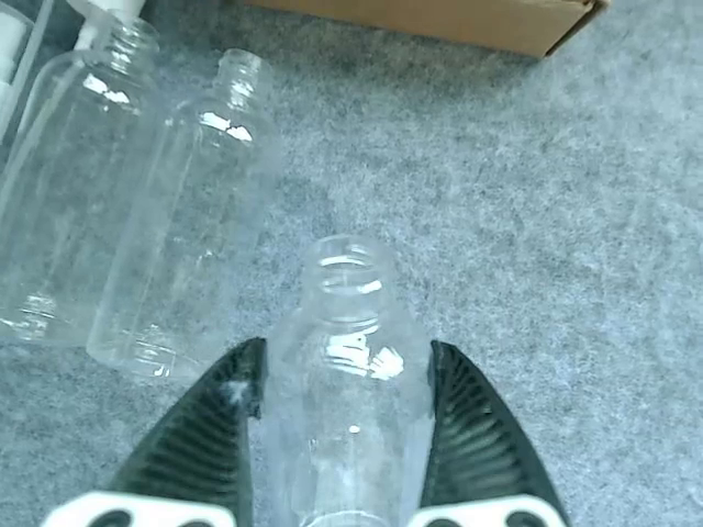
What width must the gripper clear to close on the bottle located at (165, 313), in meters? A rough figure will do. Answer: 0.05m
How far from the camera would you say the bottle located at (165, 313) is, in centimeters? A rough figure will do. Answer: 19cm
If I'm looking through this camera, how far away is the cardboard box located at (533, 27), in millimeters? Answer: 175mm
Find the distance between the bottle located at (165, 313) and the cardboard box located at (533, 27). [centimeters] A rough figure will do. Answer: 17cm
